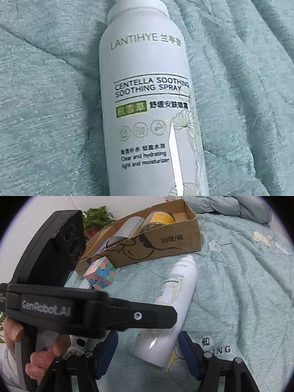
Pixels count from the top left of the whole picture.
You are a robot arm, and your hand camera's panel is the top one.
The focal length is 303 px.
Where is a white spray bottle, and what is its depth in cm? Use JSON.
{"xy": [162, 162], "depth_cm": 12.0}
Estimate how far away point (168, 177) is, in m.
0.119
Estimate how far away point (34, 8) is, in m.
0.134
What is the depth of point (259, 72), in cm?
23.3
